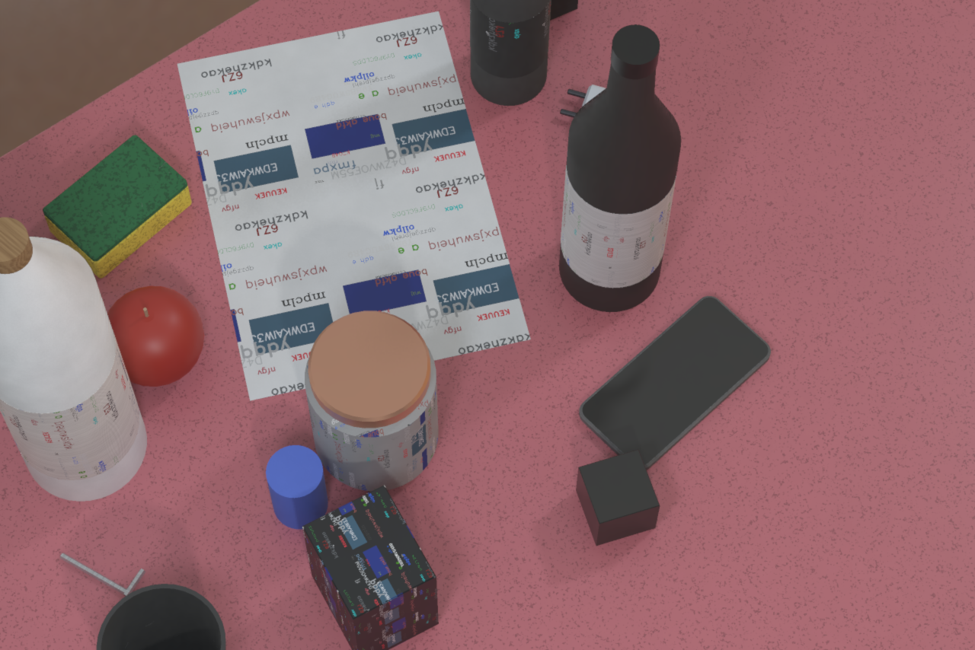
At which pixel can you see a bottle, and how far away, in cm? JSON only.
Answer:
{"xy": [619, 182], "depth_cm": 147.0}

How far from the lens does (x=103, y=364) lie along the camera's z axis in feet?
4.68

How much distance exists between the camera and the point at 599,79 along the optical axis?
172.9 cm

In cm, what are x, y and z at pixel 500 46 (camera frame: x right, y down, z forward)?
(1.0, -20.7, 164.3)

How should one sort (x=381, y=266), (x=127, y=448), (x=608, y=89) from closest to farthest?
(x=608, y=89) < (x=127, y=448) < (x=381, y=266)

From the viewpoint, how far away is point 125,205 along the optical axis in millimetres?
1639

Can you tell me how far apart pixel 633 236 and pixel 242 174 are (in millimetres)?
331

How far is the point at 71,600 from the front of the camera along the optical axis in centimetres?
154.0

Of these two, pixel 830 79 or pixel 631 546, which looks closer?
pixel 631 546

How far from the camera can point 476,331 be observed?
1.63 meters

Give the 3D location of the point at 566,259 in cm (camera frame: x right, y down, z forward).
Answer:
(5.7, -4.7, 161.1)

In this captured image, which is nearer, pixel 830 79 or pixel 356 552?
pixel 356 552

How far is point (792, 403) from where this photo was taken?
1608 mm

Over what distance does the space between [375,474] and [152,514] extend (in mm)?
164

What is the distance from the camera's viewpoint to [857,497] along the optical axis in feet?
5.17

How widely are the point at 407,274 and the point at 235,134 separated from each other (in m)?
0.18

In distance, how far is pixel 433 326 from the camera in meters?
1.63

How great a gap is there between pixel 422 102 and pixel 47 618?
1.608ft
